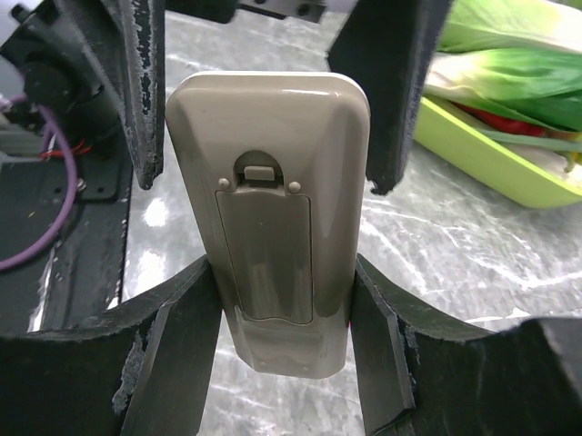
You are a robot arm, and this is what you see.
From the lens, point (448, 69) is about 39.9 cm away.
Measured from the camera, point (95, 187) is 37.2 cm away.
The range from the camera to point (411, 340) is 6.4 cm.
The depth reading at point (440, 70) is 40.2 cm.
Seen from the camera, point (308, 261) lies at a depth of 10.5 cm.
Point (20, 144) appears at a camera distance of 38.1 cm.
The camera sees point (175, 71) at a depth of 47.3 cm.
